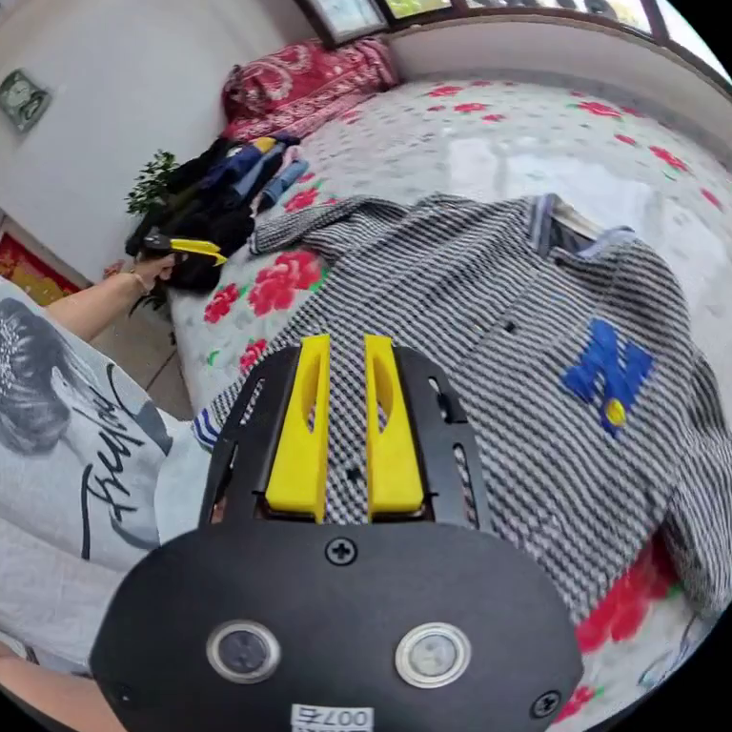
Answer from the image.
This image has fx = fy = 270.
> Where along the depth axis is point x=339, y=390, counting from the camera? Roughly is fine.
About 31 centimeters.
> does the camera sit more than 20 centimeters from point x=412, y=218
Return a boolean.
True
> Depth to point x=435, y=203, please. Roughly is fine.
About 41 centimeters.
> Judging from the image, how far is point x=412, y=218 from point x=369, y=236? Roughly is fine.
About 8 centimeters.
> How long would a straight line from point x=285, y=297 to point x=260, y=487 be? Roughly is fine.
About 41 centimeters.
